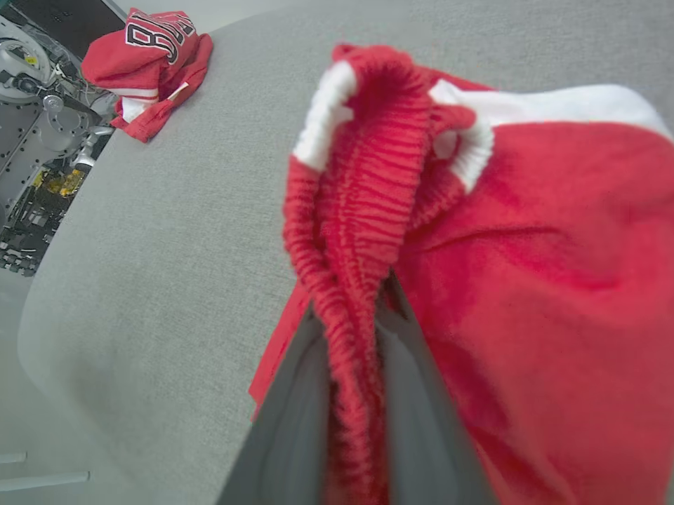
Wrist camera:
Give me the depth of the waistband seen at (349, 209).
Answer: 95 mm
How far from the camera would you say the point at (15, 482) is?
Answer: 670 mm
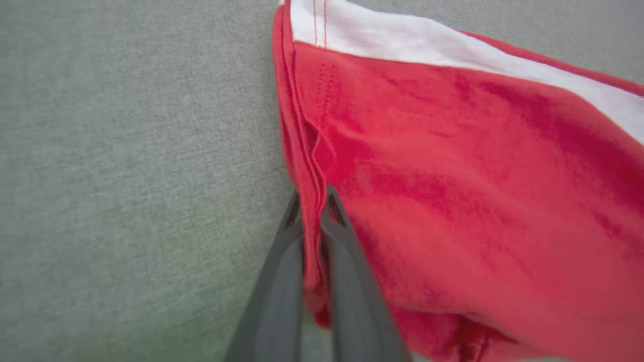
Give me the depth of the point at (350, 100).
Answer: 117 mm
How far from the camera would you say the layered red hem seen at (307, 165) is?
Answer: 101 mm
